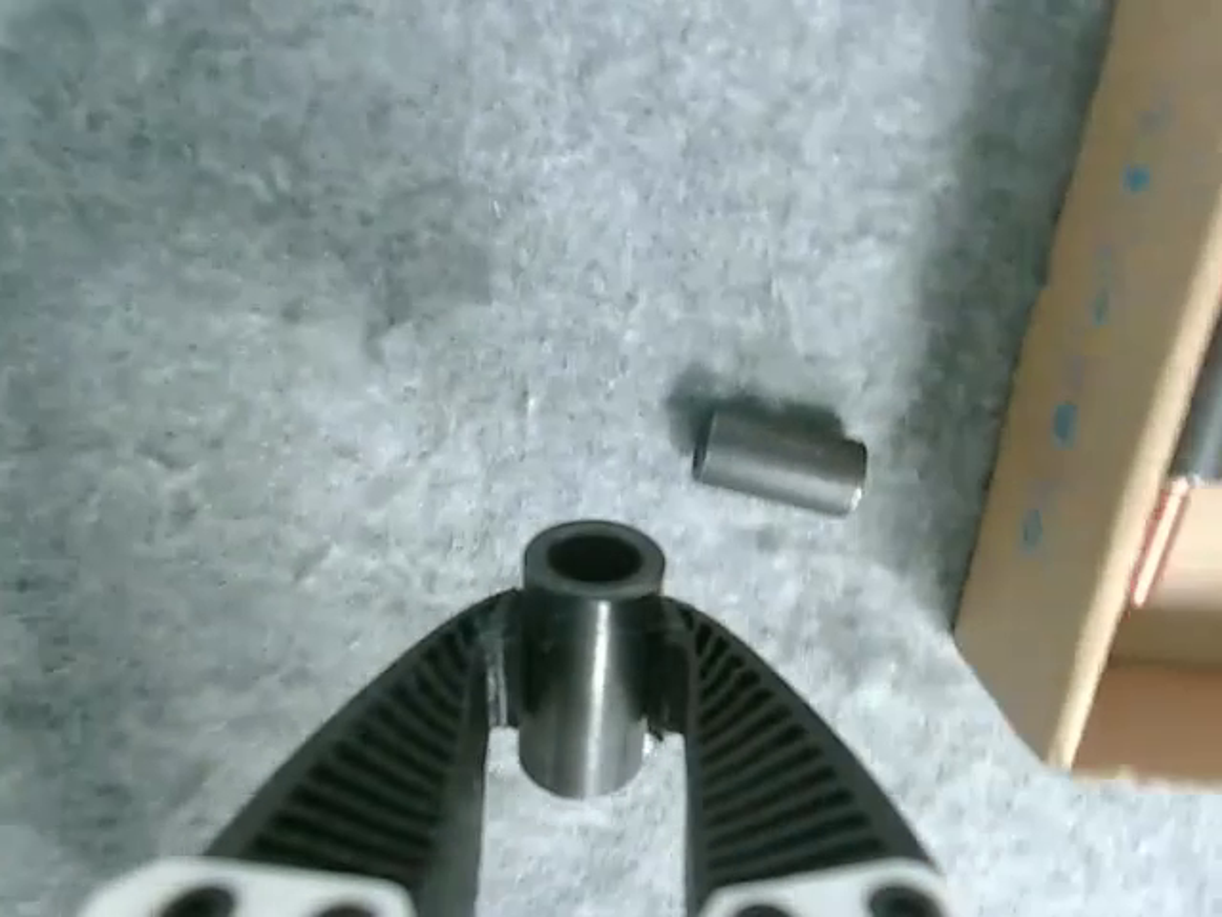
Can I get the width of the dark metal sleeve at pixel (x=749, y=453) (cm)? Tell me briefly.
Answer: Around 1.7 centimetres across.
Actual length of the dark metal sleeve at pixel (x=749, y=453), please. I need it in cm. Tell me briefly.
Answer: 3.6 centimetres or so.
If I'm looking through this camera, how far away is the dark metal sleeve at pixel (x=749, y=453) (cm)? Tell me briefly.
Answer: That's 17.7 centimetres.
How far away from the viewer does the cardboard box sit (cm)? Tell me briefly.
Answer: It's 16.1 centimetres away.
